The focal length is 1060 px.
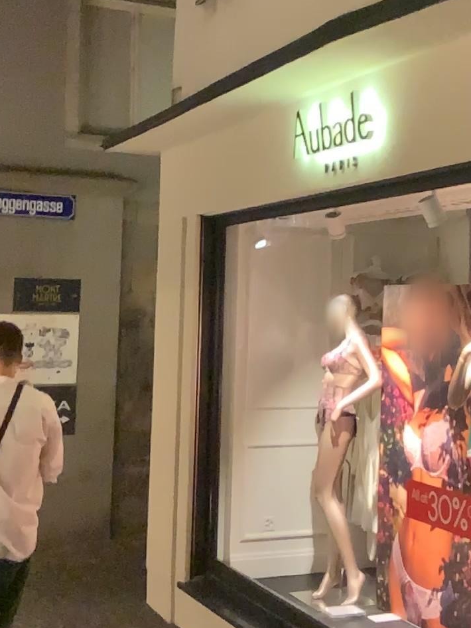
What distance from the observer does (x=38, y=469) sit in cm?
458

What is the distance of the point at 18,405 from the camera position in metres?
4.50

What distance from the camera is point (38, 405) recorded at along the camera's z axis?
458cm

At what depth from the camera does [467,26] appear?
3.66 metres

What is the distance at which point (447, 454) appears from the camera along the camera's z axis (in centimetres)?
459

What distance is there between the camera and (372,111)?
454 centimetres

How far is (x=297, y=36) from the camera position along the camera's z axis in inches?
177

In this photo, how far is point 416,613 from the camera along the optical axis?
466cm

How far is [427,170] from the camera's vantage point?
4132mm
